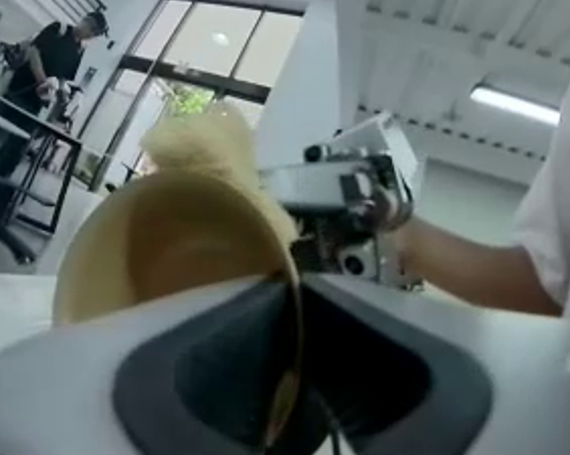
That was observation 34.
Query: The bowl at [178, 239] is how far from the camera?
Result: About 14 centimeters
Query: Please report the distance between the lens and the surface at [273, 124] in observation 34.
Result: About 416 centimeters
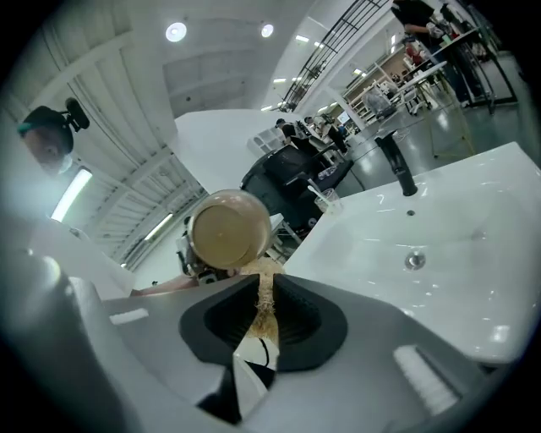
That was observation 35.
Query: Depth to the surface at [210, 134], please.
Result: About 261 centimeters
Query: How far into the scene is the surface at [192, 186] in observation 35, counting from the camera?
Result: About 382 centimeters
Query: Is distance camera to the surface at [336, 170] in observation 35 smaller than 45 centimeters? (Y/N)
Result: N
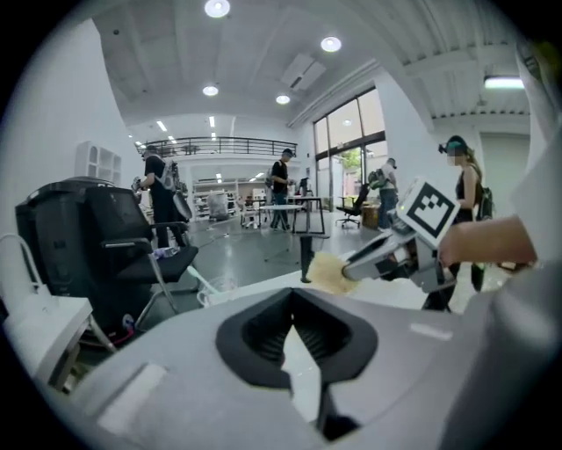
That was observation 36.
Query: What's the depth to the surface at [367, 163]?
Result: About 396 centimeters
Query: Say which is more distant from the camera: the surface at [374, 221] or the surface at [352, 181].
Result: The surface at [352, 181]
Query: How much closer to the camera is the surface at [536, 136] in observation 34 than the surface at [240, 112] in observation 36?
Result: 185 centimeters
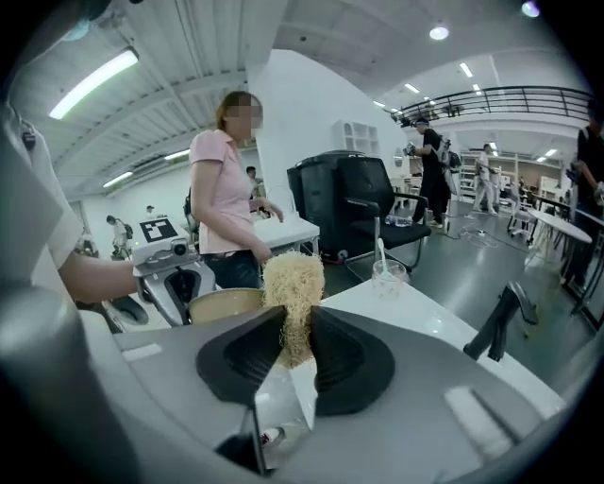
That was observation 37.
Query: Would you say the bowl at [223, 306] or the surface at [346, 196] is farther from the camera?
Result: The surface at [346, 196]
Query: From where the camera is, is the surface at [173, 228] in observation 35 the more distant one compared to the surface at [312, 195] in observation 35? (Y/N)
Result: Y
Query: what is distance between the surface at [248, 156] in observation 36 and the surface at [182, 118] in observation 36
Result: About 363 centimeters
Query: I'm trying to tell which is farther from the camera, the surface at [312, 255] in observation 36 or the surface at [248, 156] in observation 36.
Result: The surface at [248, 156] in observation 36
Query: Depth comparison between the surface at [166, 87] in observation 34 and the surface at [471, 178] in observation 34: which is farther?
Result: The surface at [166, 87] in observation 34
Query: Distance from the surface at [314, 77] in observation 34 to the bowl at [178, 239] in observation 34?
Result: About 454 centimeters
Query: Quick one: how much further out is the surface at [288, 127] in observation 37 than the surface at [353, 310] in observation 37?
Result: About 169 centimeters
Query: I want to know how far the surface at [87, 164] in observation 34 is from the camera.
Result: About 506 centimeters
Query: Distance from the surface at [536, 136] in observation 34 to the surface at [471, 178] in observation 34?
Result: About 101 centimeters
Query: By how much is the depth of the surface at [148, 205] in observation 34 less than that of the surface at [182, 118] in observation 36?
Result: 389 centimeters
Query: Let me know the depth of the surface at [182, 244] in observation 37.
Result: About 17 centimeters
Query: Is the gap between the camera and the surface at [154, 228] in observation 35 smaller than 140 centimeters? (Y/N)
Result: N
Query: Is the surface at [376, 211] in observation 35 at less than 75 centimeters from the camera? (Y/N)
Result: Y
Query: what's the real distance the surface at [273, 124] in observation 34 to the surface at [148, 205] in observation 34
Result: About 428 centimeters
